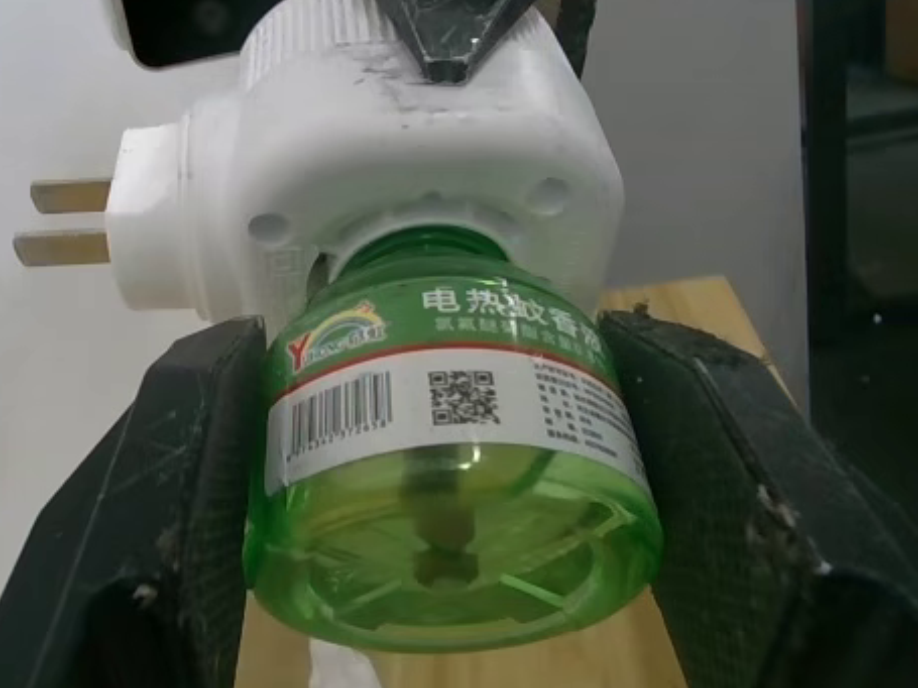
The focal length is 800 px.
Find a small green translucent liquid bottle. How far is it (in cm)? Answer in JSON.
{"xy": [452, 499], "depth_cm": 6.7}
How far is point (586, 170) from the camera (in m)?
0.10
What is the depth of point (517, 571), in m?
0.08
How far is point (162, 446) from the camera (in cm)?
6.7
